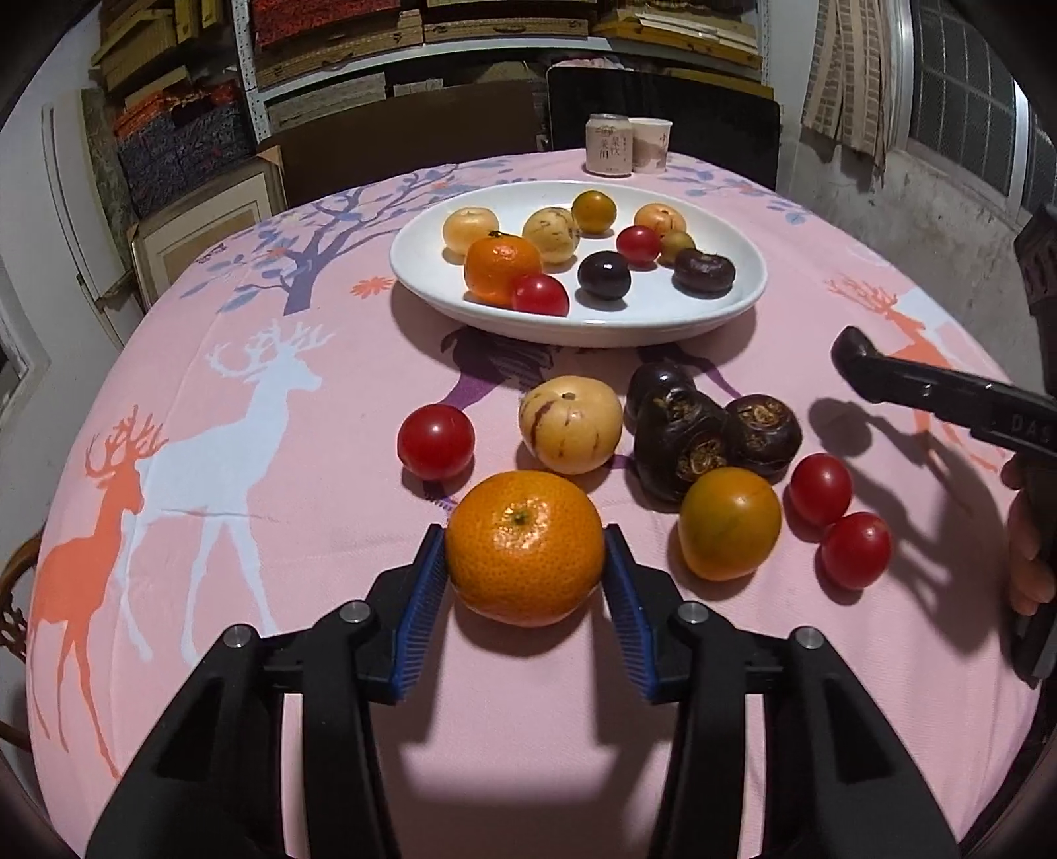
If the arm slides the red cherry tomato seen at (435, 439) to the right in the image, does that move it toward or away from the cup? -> toward
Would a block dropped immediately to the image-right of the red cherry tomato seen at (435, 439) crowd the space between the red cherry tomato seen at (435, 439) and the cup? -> yes
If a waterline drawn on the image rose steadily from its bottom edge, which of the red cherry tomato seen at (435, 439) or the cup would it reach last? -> the cup
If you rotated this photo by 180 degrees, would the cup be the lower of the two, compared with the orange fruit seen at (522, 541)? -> yes
